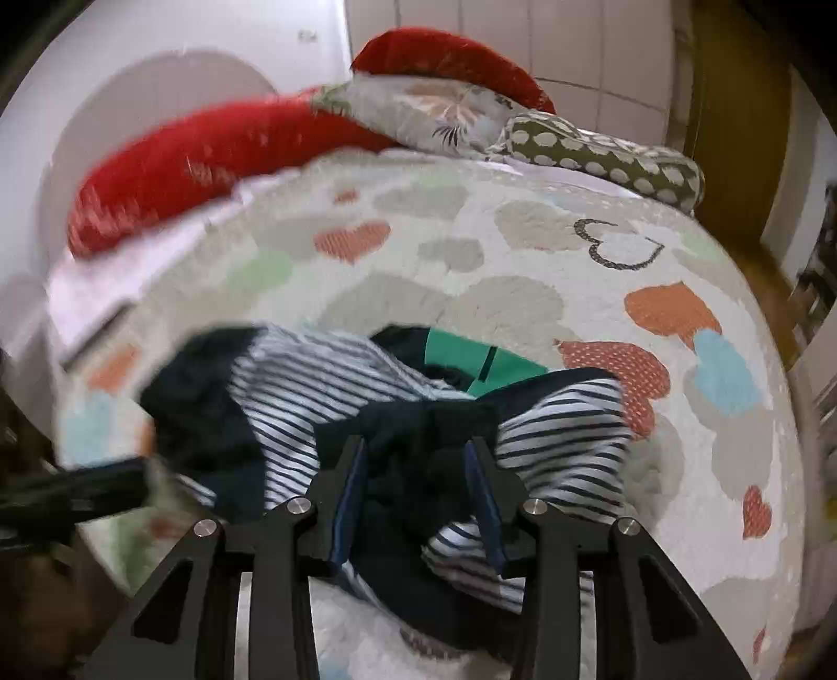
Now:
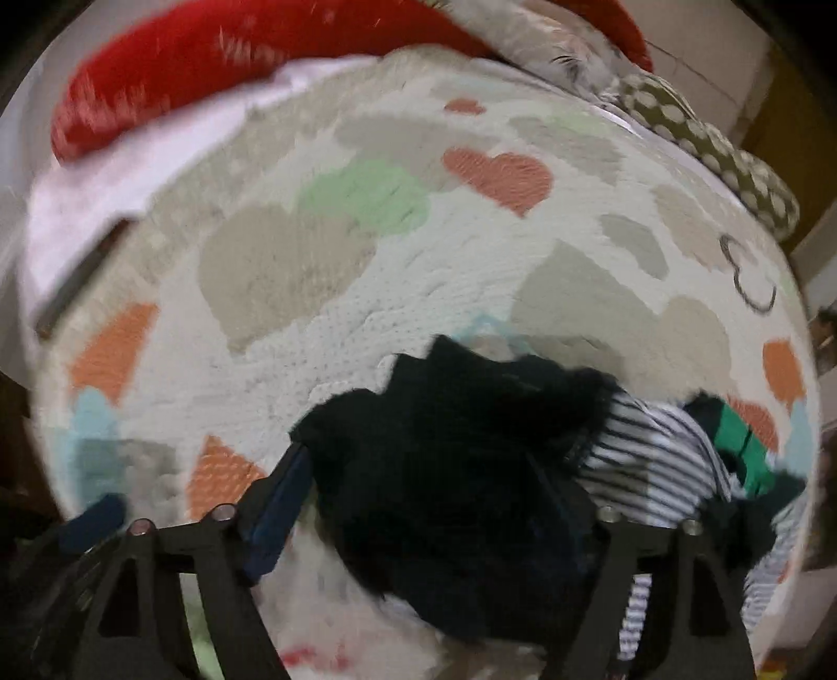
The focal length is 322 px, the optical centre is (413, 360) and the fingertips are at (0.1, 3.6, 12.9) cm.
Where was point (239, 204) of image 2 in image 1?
[193, 288]
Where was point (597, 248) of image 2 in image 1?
[408, 266]
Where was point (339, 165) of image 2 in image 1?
[251, 258]
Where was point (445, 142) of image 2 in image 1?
[321, 227]
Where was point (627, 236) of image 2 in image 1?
[445, 251]
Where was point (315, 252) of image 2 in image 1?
[226, 309]
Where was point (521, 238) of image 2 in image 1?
[347, 277]
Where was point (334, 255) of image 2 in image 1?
[235, 307]
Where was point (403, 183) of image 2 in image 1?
[282, 261]
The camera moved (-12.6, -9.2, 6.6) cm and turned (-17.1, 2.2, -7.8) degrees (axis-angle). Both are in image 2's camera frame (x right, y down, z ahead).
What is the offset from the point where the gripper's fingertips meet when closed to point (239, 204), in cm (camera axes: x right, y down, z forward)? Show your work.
Same point in image 1: (193, 288)
Lens distortion: too large to triangulate
Estimated depth ≈ 19.9 cm
Right of the camera ≈ -13.3 cm
Down from the camera ≈ -11.9 cm
From the fingertips = (right, down, depth) - fingertips = (-13.3, -11.9, 19.9) - (0.1, 3.6, 12.9) = (-13.4, -15.5, 7.0) cm
Between the fingers? no
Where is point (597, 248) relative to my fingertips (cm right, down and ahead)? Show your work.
Same point in image 1: (408, 266)
Lens distortion: too large to triangulate
Estimated depth ≈ 18.8 cm
Right of the camera ≈ 12.8 cm
Down from the camera ≈ -7.8 cm
From the fingertips = (right, down, depth) - fingertips = (12.8, -7.8, 18.8) - (0.1, 3.6, 12.9) = (12.7, -11.4, 5.9) cm
Between the fingers? no
